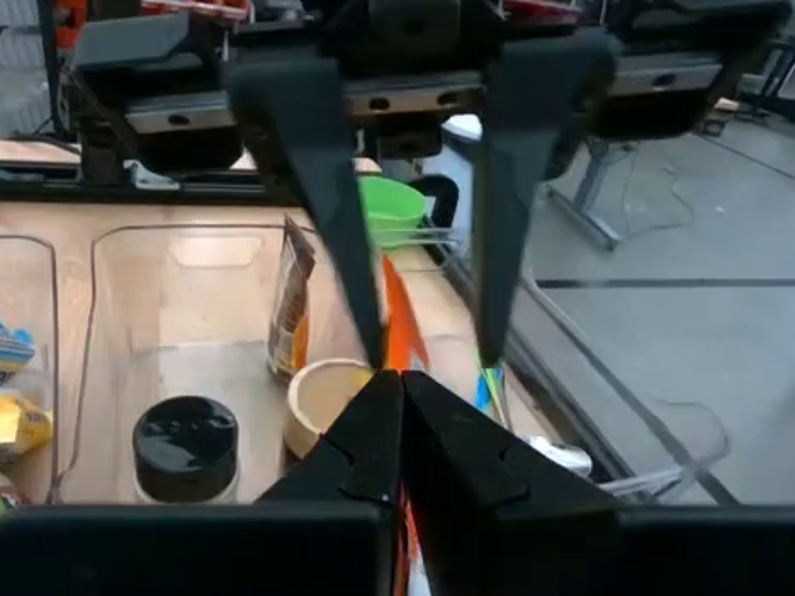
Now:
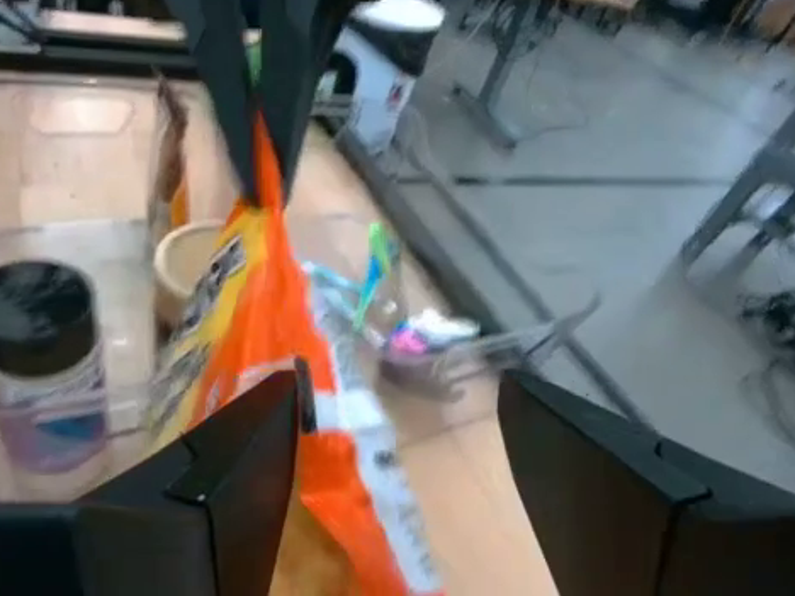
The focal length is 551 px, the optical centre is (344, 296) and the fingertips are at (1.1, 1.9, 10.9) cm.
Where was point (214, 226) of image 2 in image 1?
[341, 363]
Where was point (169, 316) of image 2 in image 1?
[298, 449]
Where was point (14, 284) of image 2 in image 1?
[172, 418]
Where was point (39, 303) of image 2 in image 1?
[192, 438]
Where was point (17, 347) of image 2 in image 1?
[169, 477]
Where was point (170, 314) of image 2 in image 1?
[300, 448]
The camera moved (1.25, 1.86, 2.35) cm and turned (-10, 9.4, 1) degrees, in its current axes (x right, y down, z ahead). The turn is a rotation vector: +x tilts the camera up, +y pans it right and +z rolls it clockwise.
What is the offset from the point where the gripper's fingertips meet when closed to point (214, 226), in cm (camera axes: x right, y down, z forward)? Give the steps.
Match in image 1: (341, 363)
Lens distortion: small
With the camera's turn undone = (341, 363) rotated by (10, -9.4, -1) degrees = (250, 267)
Disparity in y = 267 - 226 = 41 px
Pixels from centre = 267 - 296 = -29 px
Depth = (focal length * move down - pixels from centre * move ahead) / disparity = (551 * 1.86 - (-29) * 2.35) / 41 = (1024.86 - (-68.15)) / 41 = 1093.01 / 41 = 26.7 cm
Right of the camera = (x - centre x) * depth / focal length = (214 - 344) * 26.7 / 551 = -6.3 cm
Down from the camera = (y - centre y) * depth / focal length = (226 - 296) * 26.7 / 551 = -3.4 cm
From the fingertips = (right, down, depth) - fingertips = (-6.3, -3.4, 26.7) - (1.1, 1.9, 10.9) = (-7.4, -5.3, 15.8) cm
If I closed now, would that point be between the fingertips? no
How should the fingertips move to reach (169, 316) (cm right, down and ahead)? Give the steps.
Match in image 1: (298, 449)
Lens distortion: small
With the camera's turn undone = (298, 449) rotated by (10, -9.4, -1) degrees = (210, 353)
Disparity in x = 210 - 169 = 41 px
Pixels from centre = 210 - 344 = -134 px
Depth = (focal length * move right - pixels from centre * move ahead) / disparity = (551 * 1.25 - (-134) * 2.35) / 41 = (688.75 - (-314.9)) / 41 = 1003.65 / 41 = 24.5 cm
Right of the camera = (x - centre x) * depth / focal length = (169 - 344) * 24.5 / 551 = -7.8 cm
Down from the camera = (y - centre y) * depth / focal length = (316 - 296) * 24.5 / 551 = 0.9 cm
From the fingertips = (right, down, depth) - fingertips = (-7.8, 0.9, 24.5) - (1.1, 1.9, 10.9) = (-8.9, -1.0, 13.6) cm
If I closed now, would that point be between the fingertips? no
